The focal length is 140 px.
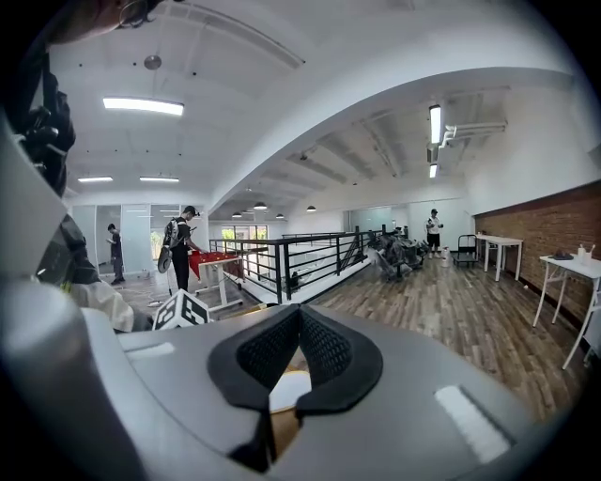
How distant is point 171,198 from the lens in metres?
3.952

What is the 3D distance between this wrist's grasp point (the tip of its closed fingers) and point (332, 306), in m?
2.087

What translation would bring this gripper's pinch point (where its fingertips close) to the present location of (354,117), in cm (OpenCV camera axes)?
(50.6, -114.9, 94.6)

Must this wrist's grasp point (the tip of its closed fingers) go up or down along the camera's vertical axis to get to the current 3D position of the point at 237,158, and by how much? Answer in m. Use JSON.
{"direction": "up", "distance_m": 1.800}

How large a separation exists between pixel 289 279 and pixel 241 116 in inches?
133.34

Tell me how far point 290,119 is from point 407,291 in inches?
123.72

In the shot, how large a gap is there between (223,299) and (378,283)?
279.4 centimetres

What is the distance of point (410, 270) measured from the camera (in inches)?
93.01

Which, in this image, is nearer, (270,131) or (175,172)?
(270,131)

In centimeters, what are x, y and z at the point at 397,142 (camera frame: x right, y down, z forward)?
(261.9, -252.0, 298.8)

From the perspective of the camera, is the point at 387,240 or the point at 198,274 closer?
the point at 198,274

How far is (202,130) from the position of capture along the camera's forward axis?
2.543m

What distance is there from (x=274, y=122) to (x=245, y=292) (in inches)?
114.51

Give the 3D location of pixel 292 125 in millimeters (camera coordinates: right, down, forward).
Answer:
(-103, -1326, 1458)

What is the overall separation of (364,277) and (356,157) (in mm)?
3741

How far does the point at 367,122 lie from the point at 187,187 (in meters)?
5.995

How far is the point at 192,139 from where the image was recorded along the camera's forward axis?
2778 mm

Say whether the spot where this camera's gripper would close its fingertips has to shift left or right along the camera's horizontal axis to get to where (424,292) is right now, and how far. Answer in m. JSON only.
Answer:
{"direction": "right", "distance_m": 2.069}

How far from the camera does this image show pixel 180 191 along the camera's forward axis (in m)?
4.152

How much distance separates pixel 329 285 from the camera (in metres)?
2.534

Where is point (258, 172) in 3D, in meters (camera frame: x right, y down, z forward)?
(-0.707, -1.050, 2.201)

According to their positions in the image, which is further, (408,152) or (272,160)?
(408,152)

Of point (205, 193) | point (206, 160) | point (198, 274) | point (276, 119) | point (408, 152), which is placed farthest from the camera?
point (205, 193)

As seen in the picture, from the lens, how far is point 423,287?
2004mm

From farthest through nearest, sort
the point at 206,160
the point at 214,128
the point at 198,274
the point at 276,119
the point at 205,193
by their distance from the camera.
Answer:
the point at 205,193 > the point at 206,160 > the point at 214,128 > the point at 276,119 > the point at 198,274

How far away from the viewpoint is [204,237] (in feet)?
15.758

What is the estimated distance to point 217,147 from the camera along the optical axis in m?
3.300
